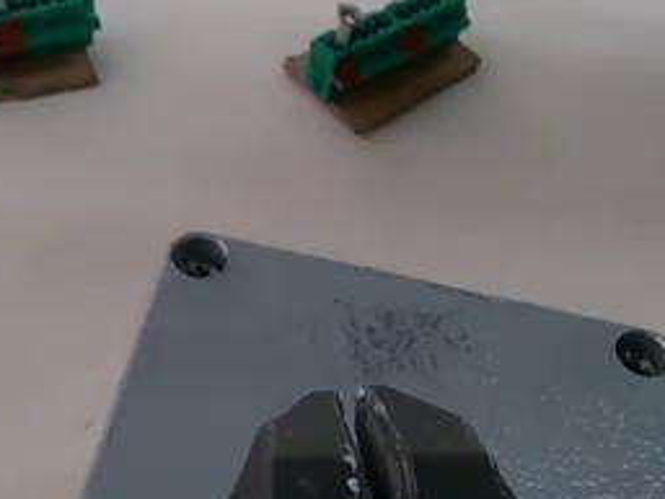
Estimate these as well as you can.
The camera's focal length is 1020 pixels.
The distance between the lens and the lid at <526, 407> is 12.2 centimeters.
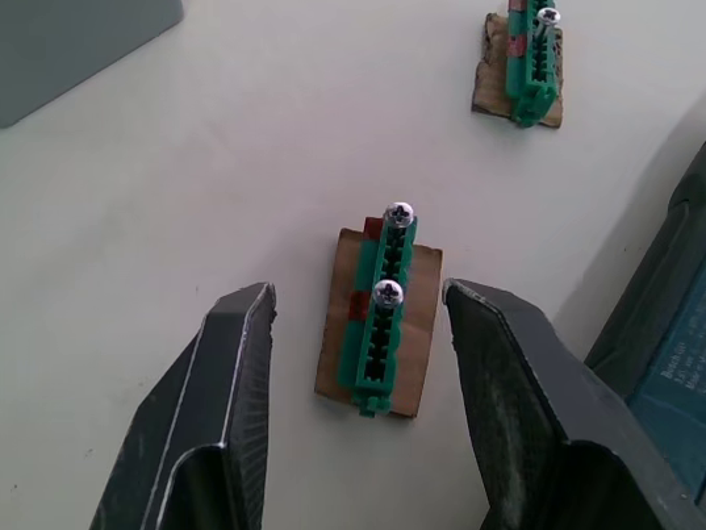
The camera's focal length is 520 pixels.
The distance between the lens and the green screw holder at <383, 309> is 11.6 centimeters.
